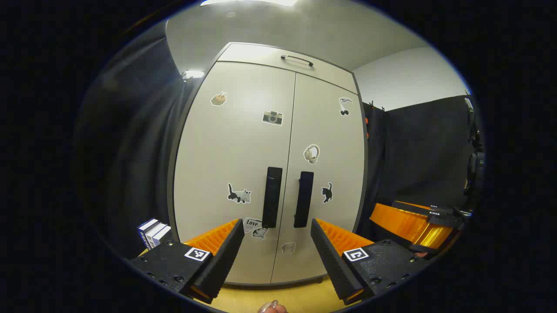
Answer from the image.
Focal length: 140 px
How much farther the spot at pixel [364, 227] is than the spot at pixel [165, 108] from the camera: 18 cm.
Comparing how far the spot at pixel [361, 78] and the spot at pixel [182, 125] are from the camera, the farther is the spot at pixel [361, 78].
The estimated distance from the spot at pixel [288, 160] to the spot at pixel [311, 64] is 38 cm.
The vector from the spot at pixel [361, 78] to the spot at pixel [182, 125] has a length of 188 cm.
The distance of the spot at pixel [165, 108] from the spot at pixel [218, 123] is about 76 cm.
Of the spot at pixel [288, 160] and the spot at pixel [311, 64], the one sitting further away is the spot at pixel [311, 64].
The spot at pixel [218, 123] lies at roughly 28 cm from the camera.
